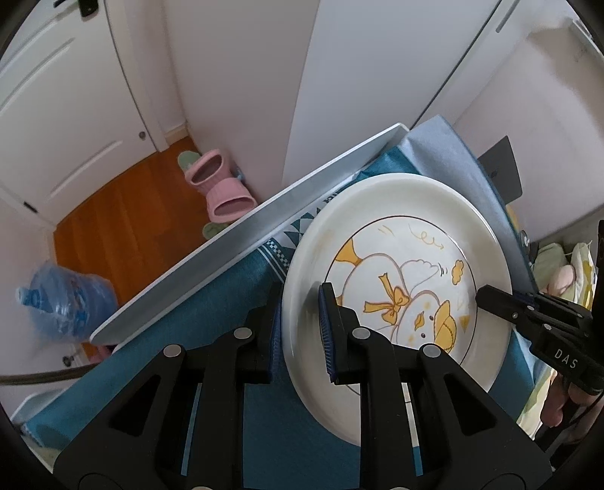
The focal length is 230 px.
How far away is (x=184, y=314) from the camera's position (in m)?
0.13

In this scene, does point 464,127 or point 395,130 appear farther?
point 464,127

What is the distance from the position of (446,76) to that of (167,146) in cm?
122.6

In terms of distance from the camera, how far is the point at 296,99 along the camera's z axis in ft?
0.79

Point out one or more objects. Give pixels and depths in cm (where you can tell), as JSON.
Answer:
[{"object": "white plate", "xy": [396, 211], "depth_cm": 16.2}, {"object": "blue water jug", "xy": [64, 302]}, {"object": "teal patterned cloth", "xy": [211, 324], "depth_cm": 13.4}, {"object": "white-edged table", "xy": [242, 241]}]

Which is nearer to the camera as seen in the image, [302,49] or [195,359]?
[195,359]

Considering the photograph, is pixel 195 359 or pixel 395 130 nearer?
pixel 195 359

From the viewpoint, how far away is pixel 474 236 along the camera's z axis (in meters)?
0.16

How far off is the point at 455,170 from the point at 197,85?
0.68 m

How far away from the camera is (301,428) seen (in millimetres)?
124

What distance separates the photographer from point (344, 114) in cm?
33.1

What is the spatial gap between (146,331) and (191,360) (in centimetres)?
8.5

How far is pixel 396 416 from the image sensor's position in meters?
0.04

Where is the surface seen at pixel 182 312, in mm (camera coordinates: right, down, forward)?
(-78, 49, 134)

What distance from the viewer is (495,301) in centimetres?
13.9

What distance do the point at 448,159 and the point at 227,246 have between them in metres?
0.19

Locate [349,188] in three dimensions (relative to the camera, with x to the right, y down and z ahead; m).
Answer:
(0.031, -0.032, 0.142)

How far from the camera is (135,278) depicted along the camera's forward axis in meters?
0.75
